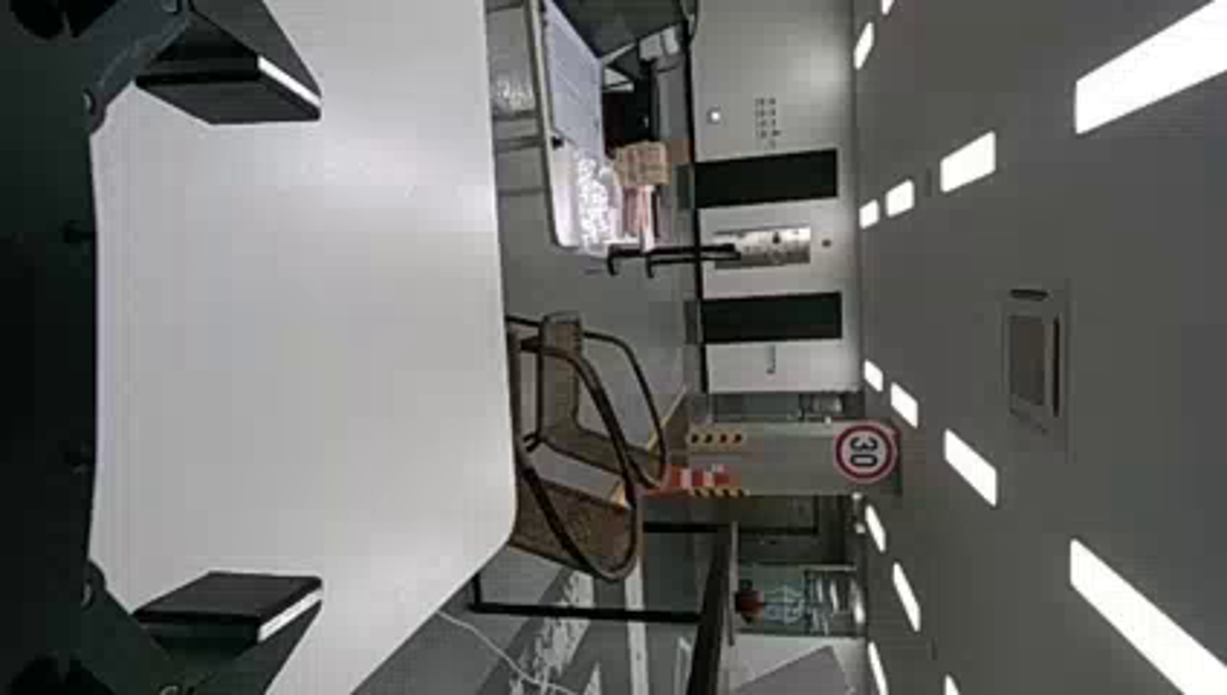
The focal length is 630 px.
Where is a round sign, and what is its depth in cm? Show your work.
Location: (866, 453)
Edges: (837, 453), (895, 453)
Apparent size = 895 - 837 = 58 px
True size ≈ 41.6 cm
Depth = focal length * true size / apparent size = 630 * 41.6 / 58 = 451.9 cm
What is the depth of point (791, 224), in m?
8.911
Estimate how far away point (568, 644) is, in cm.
322.3
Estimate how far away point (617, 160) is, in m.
1.621
